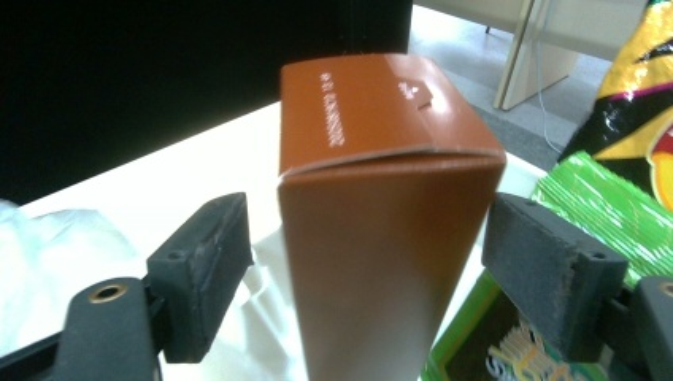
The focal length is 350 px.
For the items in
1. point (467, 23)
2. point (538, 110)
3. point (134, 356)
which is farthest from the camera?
point (467, 23)

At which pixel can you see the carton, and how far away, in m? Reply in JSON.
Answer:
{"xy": [381, 207], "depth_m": 0.078}

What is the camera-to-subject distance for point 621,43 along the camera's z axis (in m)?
1.154

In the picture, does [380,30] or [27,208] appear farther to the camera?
[380,30]

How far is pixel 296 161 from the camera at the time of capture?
0.233 feet

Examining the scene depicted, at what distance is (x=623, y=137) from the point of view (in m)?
0.139

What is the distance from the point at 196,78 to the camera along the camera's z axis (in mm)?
1129

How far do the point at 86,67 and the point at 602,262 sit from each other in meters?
1.194

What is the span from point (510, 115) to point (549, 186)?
1.625 metres

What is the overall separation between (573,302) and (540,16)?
1578 mm

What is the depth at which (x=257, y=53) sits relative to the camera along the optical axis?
1.198 m

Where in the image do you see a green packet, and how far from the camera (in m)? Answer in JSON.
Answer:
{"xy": [596, 207], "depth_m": 0.125}

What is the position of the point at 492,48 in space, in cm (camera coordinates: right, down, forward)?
(94.9, -86.7, 206.5)

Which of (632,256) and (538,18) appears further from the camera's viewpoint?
(538,18)

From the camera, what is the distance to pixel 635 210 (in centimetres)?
11.7

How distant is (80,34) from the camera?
88.8 centimetres

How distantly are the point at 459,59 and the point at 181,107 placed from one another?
1.566 meters

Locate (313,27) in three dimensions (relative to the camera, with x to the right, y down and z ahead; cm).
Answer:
(-8.1, -60.3, 126.0)

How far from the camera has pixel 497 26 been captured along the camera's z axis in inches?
56.96
